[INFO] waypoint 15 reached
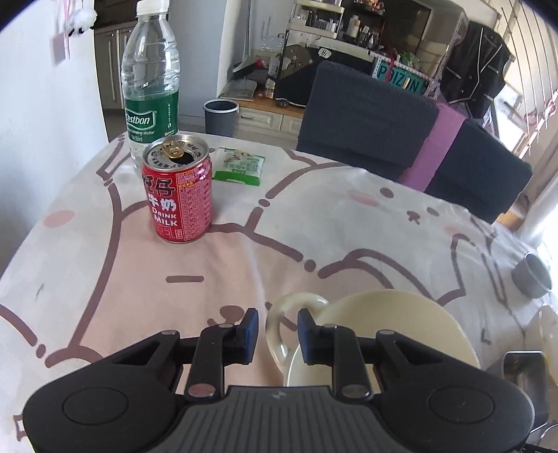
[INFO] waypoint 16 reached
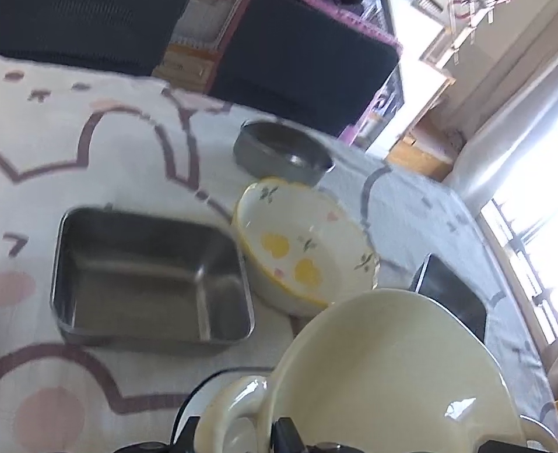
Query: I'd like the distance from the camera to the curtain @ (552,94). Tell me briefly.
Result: I'd estimate 2.297 meters.
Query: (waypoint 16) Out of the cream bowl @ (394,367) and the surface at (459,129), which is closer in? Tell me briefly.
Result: It's the cream bowl @ (394,367).
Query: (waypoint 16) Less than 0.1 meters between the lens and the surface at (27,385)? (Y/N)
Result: N
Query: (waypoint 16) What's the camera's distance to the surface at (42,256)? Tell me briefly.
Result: It's 0.296 meters away.
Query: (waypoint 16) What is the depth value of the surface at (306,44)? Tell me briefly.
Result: 0.969 meters or so.
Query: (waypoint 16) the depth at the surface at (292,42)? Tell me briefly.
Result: About 0.964 meters from the camera.
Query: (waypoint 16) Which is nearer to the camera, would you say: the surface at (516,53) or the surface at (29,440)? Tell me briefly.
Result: That would be the surface at (29,440).
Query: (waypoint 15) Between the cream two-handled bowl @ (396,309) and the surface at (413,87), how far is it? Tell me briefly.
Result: About 1.795 meters.
